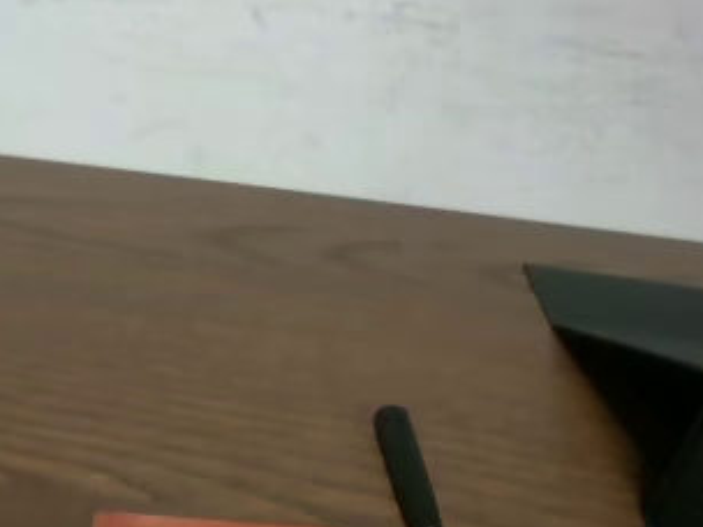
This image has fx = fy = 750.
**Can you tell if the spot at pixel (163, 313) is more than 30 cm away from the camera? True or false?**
true

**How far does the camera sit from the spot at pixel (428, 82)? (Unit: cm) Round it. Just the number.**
59

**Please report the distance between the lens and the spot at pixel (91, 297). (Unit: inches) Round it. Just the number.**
17

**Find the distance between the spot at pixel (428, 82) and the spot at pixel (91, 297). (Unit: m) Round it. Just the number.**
0.30

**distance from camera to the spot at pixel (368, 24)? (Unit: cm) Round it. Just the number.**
56

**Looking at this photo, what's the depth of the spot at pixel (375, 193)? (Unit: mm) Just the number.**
625

